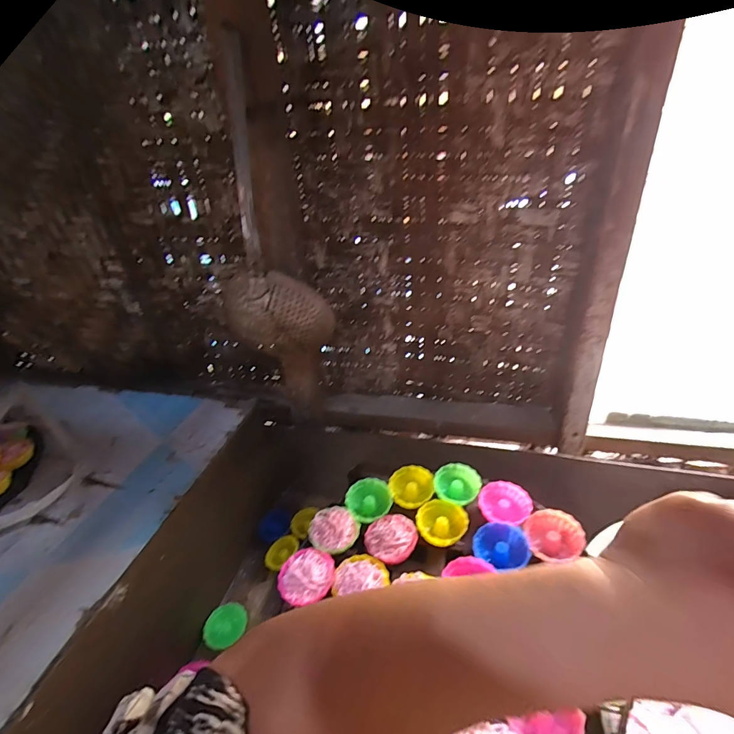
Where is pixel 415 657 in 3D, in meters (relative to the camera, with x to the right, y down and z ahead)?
(0.023, 0.135, 0.179)

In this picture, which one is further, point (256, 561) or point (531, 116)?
point (256, 561)

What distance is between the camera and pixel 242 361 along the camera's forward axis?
3.104ft

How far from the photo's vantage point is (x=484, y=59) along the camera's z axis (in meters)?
0.558

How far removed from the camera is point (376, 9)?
557 millimetres

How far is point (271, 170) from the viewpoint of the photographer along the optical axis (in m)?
0.572

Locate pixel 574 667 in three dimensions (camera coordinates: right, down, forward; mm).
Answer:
(84, 122, 156)

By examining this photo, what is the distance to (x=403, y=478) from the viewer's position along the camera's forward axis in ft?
1.816

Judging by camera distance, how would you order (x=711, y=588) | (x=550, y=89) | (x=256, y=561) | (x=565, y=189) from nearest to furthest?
(x=711, y=588) → (x=550, y=89) → (x=565, y=189) → (x=256, y=561)

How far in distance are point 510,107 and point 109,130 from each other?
2.208 feet

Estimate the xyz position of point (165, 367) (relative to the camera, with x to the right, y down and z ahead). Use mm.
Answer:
(-525, 2, 1005)

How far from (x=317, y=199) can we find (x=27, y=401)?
24.52 inches

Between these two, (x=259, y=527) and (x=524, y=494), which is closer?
(x=524, y=494)

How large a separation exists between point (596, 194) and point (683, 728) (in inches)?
27.48

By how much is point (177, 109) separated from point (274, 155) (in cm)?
23.0

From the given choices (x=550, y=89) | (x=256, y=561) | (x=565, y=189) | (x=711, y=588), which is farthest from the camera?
(x=256, y=561)

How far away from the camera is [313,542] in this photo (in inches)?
18.60

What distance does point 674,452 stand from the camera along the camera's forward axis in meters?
0.780

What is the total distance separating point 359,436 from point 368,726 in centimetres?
75.0

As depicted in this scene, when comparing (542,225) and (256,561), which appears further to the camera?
(256,561)

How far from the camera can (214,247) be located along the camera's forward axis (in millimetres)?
767

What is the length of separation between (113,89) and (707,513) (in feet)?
2.938

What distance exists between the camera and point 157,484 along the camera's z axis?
0.544 meters
